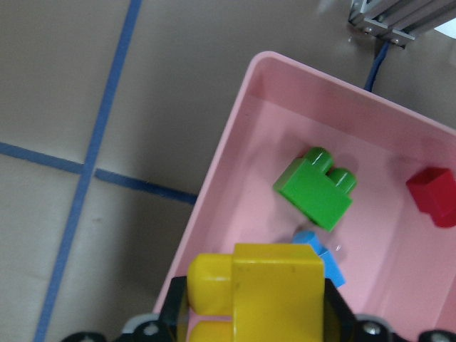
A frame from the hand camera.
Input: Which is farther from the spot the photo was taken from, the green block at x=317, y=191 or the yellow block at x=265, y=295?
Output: The green block is further away.
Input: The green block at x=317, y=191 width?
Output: The green block at x=317, y=191: about 0.062 meters.
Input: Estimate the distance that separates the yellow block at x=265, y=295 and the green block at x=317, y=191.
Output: My estimate is 0.155 meters.
